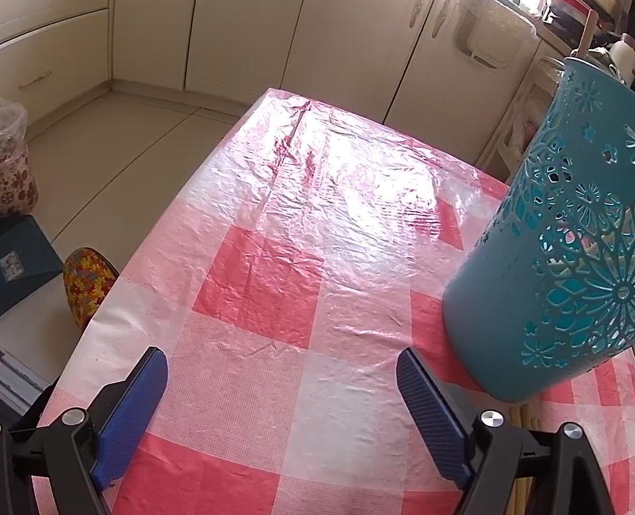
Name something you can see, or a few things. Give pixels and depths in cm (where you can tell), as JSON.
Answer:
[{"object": "teal cut-out utensil holder", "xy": [586, 237]}, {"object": "blue dustpan", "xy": [3, 274], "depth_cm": 45.0}, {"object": "red-and-white checked table", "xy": [261, 290], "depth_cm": 15.1}]

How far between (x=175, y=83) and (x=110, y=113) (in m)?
0.278

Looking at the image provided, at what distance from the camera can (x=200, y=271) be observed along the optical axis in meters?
0.145

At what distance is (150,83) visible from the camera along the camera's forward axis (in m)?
1.030

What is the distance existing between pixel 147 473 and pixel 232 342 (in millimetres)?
65

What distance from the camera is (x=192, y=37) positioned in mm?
886

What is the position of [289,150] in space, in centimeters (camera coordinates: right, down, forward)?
(-2.0, -8.3, 23.7)

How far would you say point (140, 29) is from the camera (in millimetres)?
851

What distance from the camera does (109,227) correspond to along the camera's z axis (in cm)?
65.8

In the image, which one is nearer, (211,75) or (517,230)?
(517,230)

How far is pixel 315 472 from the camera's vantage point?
4.12 inches

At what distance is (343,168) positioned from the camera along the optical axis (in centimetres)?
24.8

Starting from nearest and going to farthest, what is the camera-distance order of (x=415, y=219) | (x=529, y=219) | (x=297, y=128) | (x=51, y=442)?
(x=51, y=442), (x=529, y=219), (x=415, y=219), (x=297, y=128)

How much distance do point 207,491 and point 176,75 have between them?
51.24 inches

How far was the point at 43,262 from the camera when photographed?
1.675ft

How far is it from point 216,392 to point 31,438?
0.073 meters

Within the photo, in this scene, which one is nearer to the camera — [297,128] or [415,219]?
[415,219]

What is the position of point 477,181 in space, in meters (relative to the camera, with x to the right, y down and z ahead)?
(0.187, -0.087, 0.334)
